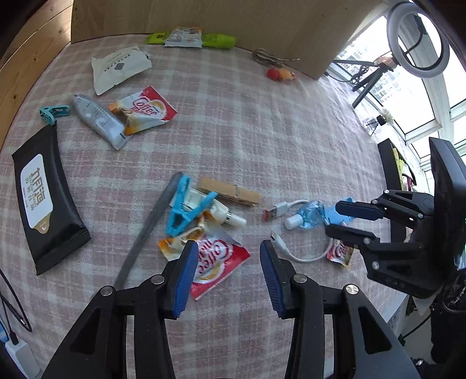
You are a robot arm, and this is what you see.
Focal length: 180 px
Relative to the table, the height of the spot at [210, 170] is 0 inches.
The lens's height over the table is 6 inches.
